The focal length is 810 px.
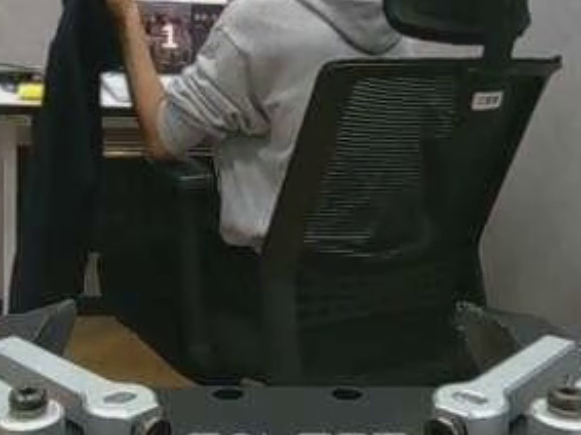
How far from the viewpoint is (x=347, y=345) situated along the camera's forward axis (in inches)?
56.37

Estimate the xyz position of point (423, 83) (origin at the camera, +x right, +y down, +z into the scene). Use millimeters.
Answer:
(188, -191, 1143)

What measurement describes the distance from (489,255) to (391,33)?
836mm

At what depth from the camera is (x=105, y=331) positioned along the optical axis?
7.630 feet

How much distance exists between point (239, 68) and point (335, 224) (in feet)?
0.977

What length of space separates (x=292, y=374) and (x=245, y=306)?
16.0cm

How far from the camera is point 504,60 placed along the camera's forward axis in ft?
3.802

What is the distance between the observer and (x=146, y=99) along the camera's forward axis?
54.32 inches

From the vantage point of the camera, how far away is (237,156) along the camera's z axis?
140.1 cm

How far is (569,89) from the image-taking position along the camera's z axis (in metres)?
1.737

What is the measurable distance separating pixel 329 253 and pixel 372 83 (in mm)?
320

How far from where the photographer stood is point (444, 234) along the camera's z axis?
1421mm

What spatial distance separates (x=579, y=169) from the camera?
67.94 inches

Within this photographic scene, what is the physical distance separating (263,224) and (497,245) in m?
0.852

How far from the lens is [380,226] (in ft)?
4.387

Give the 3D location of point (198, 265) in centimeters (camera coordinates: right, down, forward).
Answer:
(-16.8, 8.5, 146.6)

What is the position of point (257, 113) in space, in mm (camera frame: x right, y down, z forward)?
(-56, -175, 1347)

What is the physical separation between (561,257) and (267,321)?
78.7 centimetres
